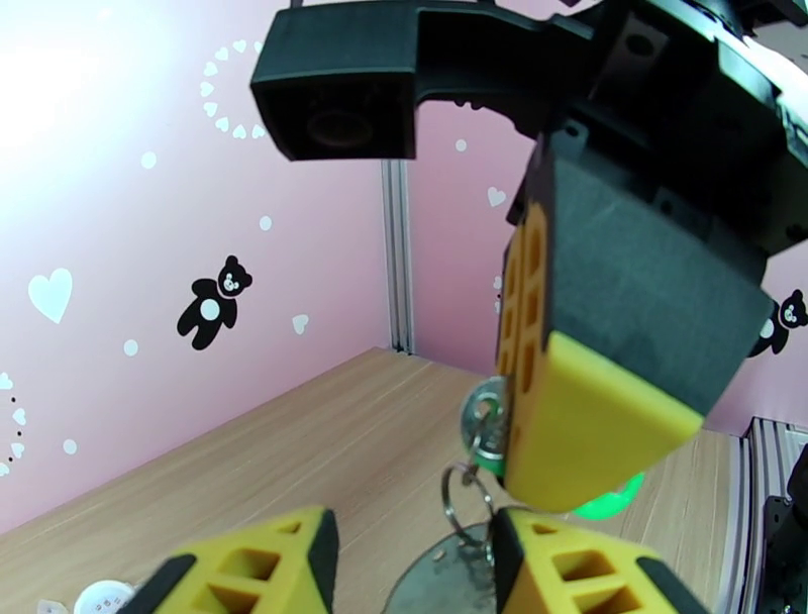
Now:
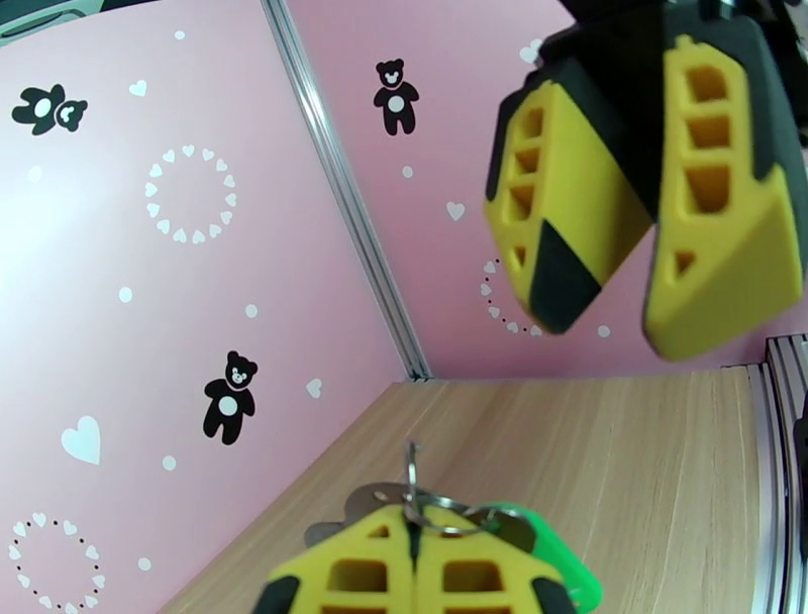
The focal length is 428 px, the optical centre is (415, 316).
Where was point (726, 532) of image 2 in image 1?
[688, 579]
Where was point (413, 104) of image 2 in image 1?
hidden
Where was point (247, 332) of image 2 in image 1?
[254, 243]
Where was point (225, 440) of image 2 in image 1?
[195, 344]
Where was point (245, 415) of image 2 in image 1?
[224, 325]
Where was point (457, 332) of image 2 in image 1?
[455, 317]
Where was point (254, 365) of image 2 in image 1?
[249, 277]
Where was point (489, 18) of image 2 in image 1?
hidden
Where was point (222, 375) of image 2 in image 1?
[215, 276]
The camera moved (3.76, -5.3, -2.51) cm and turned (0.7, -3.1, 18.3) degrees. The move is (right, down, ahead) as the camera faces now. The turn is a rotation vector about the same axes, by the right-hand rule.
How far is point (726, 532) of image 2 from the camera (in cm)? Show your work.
Same point in image 1: (688, 579)
Lens distortion: too large to triangulate
Depth by eye ≈ 27.9 cm
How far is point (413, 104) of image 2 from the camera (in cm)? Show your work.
Same point in image 1: hidden, so can't triangulate
Depth by eye ≈ 68.0 cm
